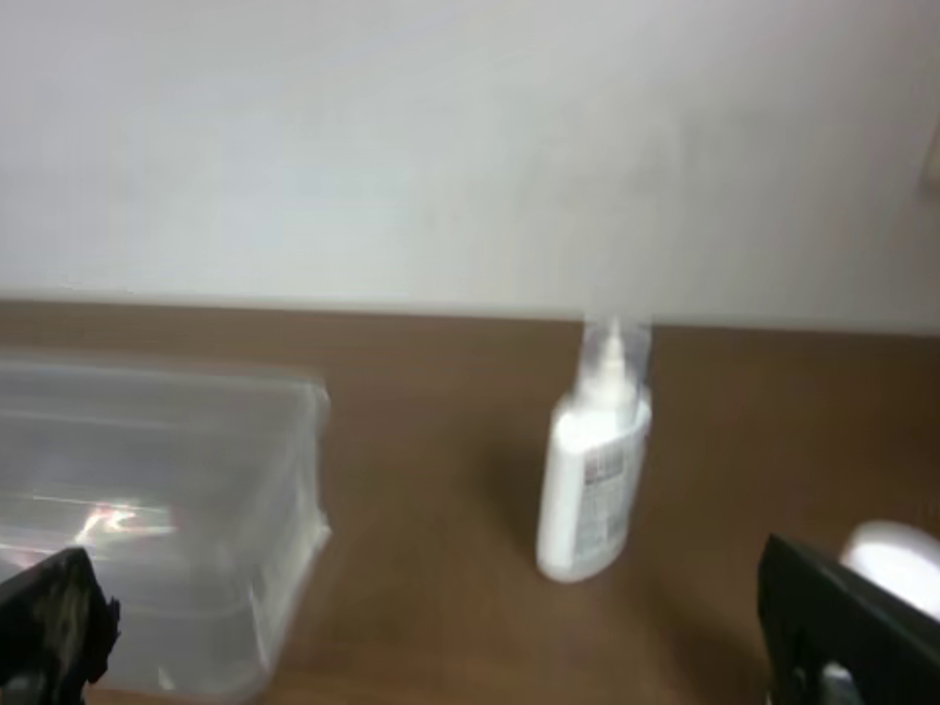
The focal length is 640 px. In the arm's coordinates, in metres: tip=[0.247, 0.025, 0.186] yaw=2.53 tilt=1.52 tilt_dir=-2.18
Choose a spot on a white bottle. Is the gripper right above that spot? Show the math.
White bottle: at (602, 414)
Where the gripper would land: below the picture
Offset right in the picture: about 0.089 m
Offset up in the picture: about 0.183 m
Picture right, in the arm's axes = (cos(yaw), sin(yaw)) = (cos(2.53), sin(2.53)) = (-0.819, 0.574)
Picture up, in the arm's axes = (-sin(yaw), cos(yaw)) = (-0.574, -0.819)
Move = offset right * picture right + offset up * picture up = 0.089 * (-0.819, 0.574) + 0.183 * (-0.574, -0.819) = (-0.178, -0.099) m
New position = tip + move = (0.247, 0.025) + (-0.178, -0.099) = (0.069, -0.074) m
Distance to move = sqrt((-0.178)^2 + (-0.099)^2) = 0.204 m
Lined up (within 0.02 m)? 0.204 >= 0.02, so no
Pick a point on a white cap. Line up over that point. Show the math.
White cap: at (893, 555)
Where the gripper would land: below the picture
Offset right in the picture: about 0.158 m
Offset up in the picture: about 0.085 m
Picture right, in the arm's axes = (cos(yaw), sin(yaw)) = (cos(2.53), sin(2.53)) = (-0.819, 0.574)
Picture up, in the arm's axes = (-sin(yaw), cos(yaw)) = (-0.574, -0.819)
Move = offset right * picture right + offset up * picture up = 0.158 * (-0.819, 0.574) + 0.085 * (-0.574, -0.819) = (-0.178, 0.021) m
New position = tip + move = (0.247, 0.025) + (-0.178, 0.021) = (0.069, 0.046) m
Distance to move = sqrt((-0.178)^2 + 0.021^2) = 0.179 m
Lined up before the move (within 0.02 m)? 0.179 >= 0.02, so no
